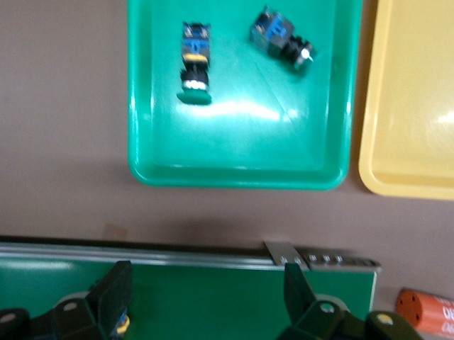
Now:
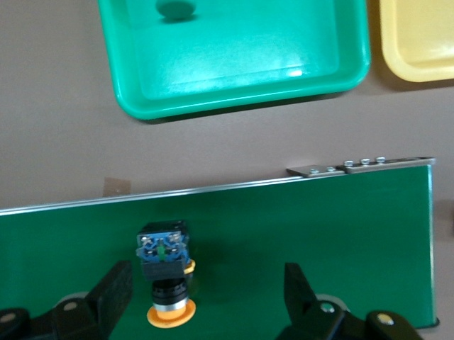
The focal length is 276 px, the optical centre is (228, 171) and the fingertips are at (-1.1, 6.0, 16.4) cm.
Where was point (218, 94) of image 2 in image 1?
[217, 176]
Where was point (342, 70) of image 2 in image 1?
[324, 170]
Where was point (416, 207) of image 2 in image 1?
[359, 306]
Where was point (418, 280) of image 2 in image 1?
out of view
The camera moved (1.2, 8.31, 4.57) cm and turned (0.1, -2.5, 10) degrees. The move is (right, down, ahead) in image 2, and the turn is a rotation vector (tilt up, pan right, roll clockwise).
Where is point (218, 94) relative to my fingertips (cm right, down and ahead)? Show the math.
Match in image 1: (217, 176)
Lens distortion: small
With the camera's turn undone = (217, 176) rotated by (-0.1, 2.5, -10) degrees = (230, 177)
Shift in y = 177 - 94 = 83 px
Pixels from centre = 177 - 171 = 6 px
Depth = (focal length * move down - pixels from centre * move ahead) / shift = (276 * 8.31 - 6 * 4.57) / 83 = (2293.56 - 27.42) / 83 = 2266.14 / 83 = 27.3 cm
Right of the camera = (x - centre x) * depth / focal length = (218 - 228) * 27.3 / 276 = -1.0 cm
Down from the camera = (y - centre y) * depth / focal length = (94 - 171) * 27.3 / 276 = -7.6 cm
From the fingertips = (right, down, depth) - fingertips = (-1.0, -7.6, 27.3) - (-1.1, 6.0, 16.4) = (0.1, -13.6, 10.9) cm
Between the fingers? no
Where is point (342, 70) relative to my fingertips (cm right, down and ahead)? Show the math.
Match in image 1: (324, 170)
Lens distortion: small
With the camera's turn undone = (324, 170) rotated by (-0.1, 2.5, -10) degrees = (336, 152)
Shift in y = 152 - 70 = 82 px
Pixels from centre = 152 - 171 = -19 px
Depth = (focal length * move down - pixels from centre * move ahead) / shift = (276 * 8.31 - (-19) * 4.57) / 82 = (2293.56 - (-86.83)) / 82 = 2380.39 / 82 = 29.0 cm
Right of the camera ~ 12.1 cm
Down from the camera ~ -10.7 cm
From the fingertips = (right, down, depth) - fingertips = (12.1, -10.7, 29.0) - (-1.1, 6.0, 16.4) = (13.2, -16.7, 12.6) cm
Between the fingers? no
